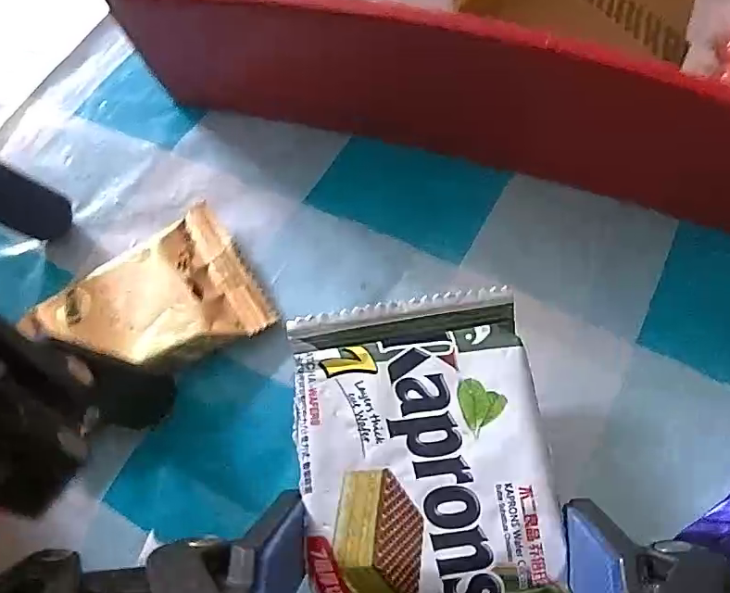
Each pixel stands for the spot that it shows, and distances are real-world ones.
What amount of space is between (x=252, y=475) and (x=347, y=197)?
9.1 centimetres

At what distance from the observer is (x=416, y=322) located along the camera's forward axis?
0.159 metres

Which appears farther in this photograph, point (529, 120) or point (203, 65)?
point (203, 65)

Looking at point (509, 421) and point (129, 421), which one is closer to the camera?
point (509, 421)

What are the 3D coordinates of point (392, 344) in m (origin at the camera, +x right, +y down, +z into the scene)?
(0.006, 0.011, 0.156)

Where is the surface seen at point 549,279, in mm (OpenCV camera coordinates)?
(54, -5, 197)

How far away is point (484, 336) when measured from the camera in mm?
155

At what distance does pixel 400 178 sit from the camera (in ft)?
0.720

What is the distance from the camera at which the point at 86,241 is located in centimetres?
21.9

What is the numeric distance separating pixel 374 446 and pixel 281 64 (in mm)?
121

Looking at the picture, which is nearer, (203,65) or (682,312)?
(682,312)

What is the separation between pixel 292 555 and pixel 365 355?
5.0 centimetres

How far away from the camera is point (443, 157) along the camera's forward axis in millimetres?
223

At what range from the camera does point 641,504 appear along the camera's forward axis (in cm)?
16.2

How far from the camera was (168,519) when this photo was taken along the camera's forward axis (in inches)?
6.74

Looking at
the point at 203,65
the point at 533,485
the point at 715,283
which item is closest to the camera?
the point at 533,485

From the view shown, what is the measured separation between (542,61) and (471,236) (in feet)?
0.200

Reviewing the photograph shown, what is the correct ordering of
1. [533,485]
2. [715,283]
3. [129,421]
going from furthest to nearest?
[715,283], [129,421], [533,485]

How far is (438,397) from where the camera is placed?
0.148m

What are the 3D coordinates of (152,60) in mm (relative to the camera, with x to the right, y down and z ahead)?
(-74, -82, 222)

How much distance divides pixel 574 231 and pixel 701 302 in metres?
0.045

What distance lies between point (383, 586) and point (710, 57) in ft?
0.651

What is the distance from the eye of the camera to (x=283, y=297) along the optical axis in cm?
20.1
